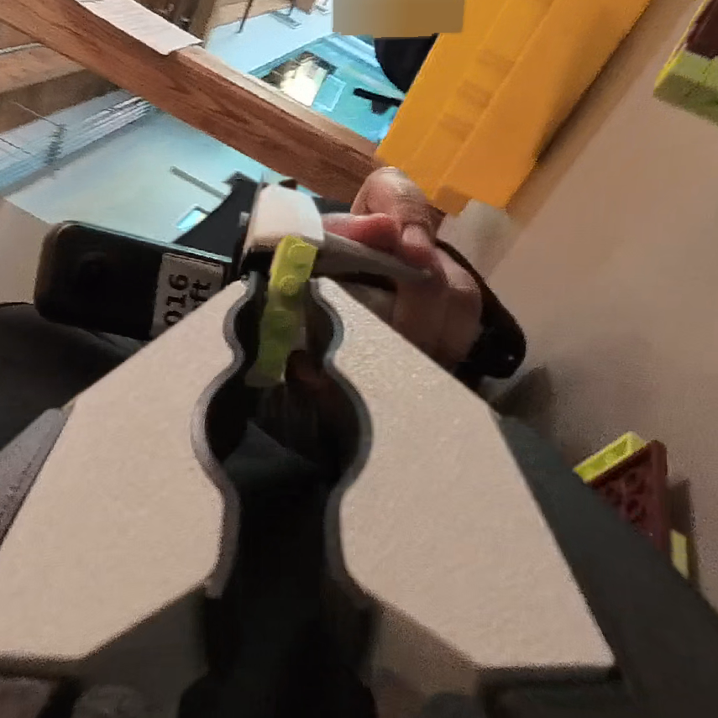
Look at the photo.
Query: Estimate depth: the spot at (x=288, y=118).
Result: Depth: 192.0 cm.
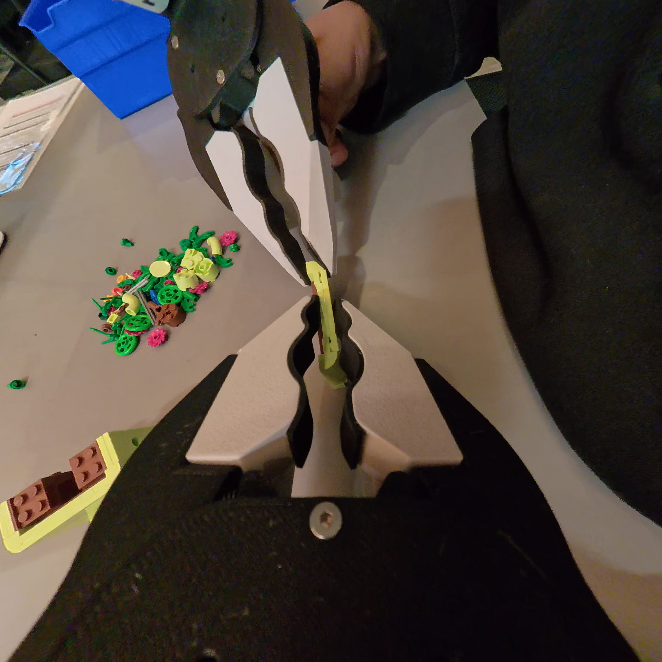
Query: Estimate depth: the spot at (x=193, y=589).
Result: Depth: 4.2 cm.
